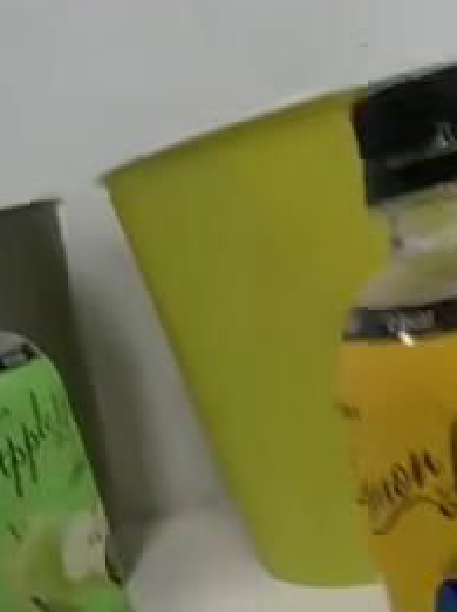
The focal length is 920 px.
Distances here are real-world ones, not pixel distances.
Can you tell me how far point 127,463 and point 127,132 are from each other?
225mm

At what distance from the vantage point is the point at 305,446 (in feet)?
1.445

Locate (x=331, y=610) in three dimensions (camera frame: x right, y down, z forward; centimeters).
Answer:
(4.9, 14.5, 43.2)

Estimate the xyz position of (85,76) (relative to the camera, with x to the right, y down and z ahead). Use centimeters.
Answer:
(-9.0, -14.4, 58.0)

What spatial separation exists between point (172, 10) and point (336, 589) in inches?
13.79

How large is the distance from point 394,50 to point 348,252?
197mm

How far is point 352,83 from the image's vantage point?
1.848 ft

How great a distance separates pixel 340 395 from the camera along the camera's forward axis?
17.9 cm

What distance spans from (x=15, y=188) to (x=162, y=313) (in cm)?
18.4

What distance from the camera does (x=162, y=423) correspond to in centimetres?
62.6

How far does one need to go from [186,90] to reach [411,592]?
0.447 m

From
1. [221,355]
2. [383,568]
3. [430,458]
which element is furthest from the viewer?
[221,355]

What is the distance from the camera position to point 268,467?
0.455 metres

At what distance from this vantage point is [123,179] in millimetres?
443

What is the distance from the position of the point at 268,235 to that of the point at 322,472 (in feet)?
0.385

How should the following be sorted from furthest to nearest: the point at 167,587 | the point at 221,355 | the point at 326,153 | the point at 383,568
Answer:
the point at 167,587
the point at 221,355
the point at 326,153
the point at 383,568

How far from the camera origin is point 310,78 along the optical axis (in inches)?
22.27

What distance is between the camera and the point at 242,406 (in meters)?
0.451

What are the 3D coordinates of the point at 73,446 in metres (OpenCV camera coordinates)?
(-0.057, 0.052, 0.334)

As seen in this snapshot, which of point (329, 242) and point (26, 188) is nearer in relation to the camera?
point (329, 242)

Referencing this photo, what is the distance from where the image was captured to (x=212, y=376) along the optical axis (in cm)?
45.9

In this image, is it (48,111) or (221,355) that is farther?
(48,111)

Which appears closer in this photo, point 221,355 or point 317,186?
point 317,186
